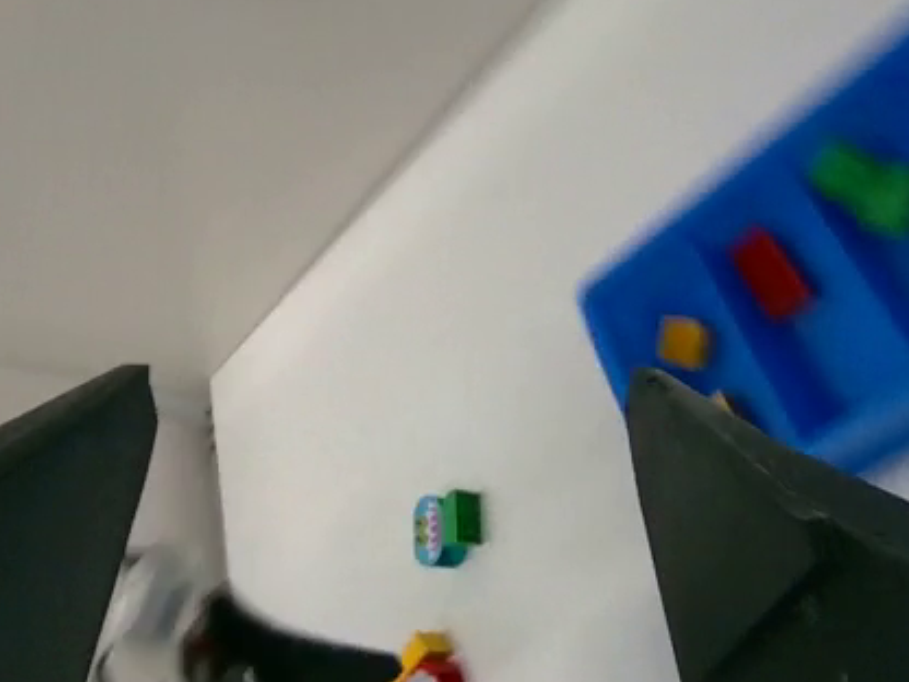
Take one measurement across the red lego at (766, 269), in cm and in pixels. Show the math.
Real size ~ 6.9 cm
Edge pixels: (743, 233), (795, 312)
Apparent size = sqrt((795 - 743)**2 + (312 - 233)**2) = 95 px
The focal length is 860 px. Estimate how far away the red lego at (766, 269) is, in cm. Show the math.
Distance = focal length * real size / apparent size = 860 * 6.9 / 95 = 62.5 cm
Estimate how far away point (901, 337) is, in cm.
52.2
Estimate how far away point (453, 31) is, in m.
0.904
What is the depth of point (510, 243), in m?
0.842
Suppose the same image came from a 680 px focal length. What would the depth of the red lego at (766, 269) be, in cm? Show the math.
Distance = focal length * real size / apparent size = 680 * 6.9 / 95 = 49.4 cm
